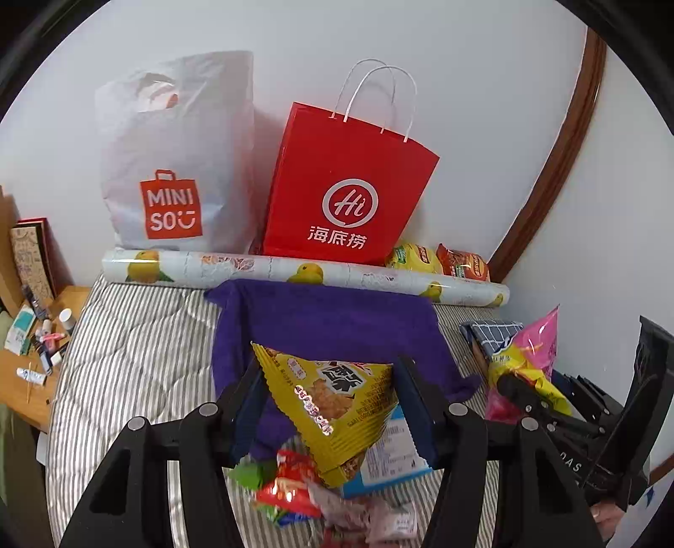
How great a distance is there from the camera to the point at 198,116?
0.20 metres

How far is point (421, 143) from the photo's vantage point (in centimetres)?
43.1

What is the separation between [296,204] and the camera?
1.169 feet

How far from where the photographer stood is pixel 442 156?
455mm

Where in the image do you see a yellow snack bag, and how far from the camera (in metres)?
(337,409), 0.093 metres

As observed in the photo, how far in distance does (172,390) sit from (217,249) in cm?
20.6

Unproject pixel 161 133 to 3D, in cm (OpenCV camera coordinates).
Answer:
(-19.2, -17.8, 20.2)

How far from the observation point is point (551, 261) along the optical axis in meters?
0.54

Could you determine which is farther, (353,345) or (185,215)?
(353,345)

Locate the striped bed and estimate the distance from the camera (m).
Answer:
(135, 350), 0.257 m

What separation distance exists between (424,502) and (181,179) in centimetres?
50.0

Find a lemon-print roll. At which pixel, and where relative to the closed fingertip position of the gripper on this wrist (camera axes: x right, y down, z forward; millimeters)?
[295,269], offset (-54, -69, 243)

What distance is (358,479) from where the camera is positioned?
19.3cm

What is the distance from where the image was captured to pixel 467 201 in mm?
551

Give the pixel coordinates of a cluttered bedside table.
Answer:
(38, 358)

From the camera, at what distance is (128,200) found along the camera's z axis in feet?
0.84

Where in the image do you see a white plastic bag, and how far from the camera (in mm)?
(169,169), 242 mm

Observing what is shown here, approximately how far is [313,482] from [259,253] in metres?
0.39

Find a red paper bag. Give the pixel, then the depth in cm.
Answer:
(345, 189), 35.1 cm

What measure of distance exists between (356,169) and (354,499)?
392mm

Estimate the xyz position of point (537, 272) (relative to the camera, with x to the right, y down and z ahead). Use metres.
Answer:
(0.606, -0.061, 0.589)

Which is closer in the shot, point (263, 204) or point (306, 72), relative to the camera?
point (306, 72)

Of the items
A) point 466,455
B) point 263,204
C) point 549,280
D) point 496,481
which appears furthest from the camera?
point 549,280
